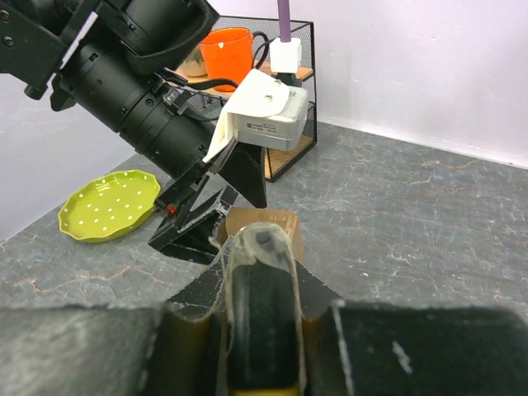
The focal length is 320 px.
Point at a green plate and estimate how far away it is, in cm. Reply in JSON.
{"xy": [114, 204], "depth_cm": 63.8}
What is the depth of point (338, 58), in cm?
69.2
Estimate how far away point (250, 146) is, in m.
0.310
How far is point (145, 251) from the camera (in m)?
0.548
